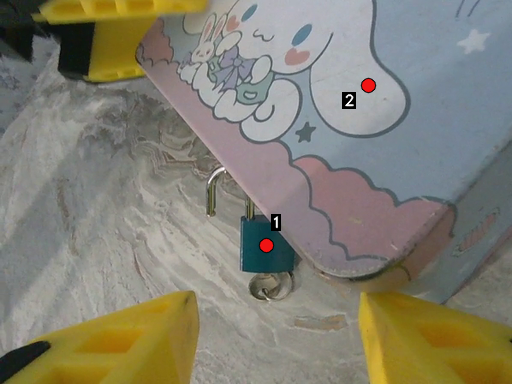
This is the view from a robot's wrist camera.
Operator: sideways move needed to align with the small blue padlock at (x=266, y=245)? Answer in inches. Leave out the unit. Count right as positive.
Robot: -0.2
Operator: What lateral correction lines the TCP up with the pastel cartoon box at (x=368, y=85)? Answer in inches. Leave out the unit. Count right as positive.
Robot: 0.9
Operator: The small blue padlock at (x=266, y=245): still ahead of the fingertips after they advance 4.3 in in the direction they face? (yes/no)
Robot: No.
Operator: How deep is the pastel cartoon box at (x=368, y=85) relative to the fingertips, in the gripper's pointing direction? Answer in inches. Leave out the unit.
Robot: 0.6
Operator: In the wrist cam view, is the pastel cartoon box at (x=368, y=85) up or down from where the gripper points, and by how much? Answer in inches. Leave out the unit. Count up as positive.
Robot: 2.3
